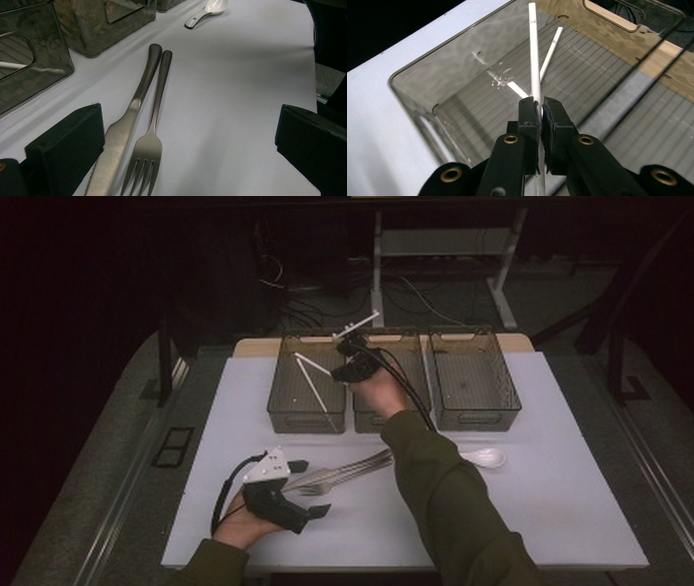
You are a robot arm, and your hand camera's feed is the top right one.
What distance is pixel (482, 73) from the camera at in millimeters? Leave out the unit.
255

Along the viewing direction, how far away is pixel (480, 17) in millimeters? Leave out the unit.
313

What distance is pixel (402, 56) from the camera at in millimeters? Leave out the unit.
287

